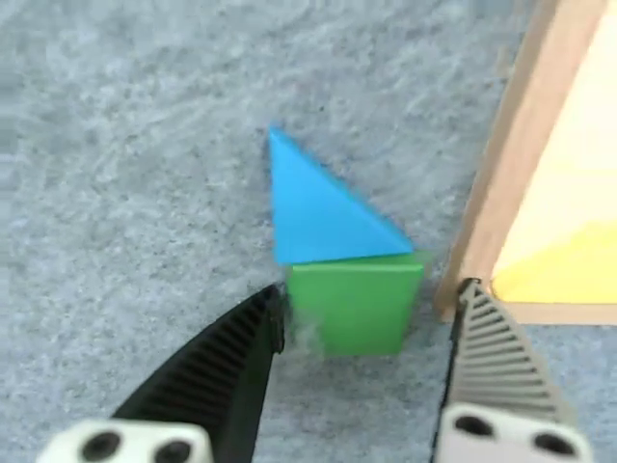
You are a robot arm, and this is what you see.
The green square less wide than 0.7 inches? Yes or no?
no
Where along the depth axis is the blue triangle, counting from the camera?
3.9 inches
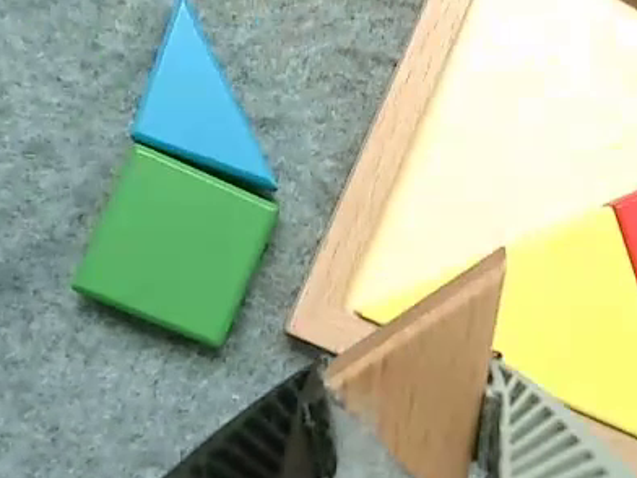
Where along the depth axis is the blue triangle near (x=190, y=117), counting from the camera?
6.4 inches
